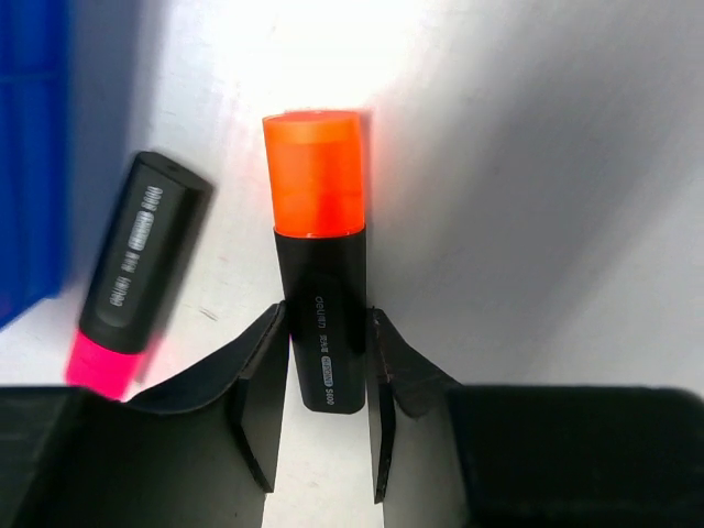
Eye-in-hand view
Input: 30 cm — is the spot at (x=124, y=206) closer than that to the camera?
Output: yes
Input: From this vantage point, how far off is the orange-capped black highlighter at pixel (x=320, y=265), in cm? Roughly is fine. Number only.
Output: 13
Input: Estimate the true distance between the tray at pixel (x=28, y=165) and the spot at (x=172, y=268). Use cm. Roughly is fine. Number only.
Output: 5
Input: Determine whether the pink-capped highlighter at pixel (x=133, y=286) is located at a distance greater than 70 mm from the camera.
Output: yes
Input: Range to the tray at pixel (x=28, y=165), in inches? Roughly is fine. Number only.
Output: 5
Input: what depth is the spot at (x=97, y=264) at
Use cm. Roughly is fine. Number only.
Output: 15
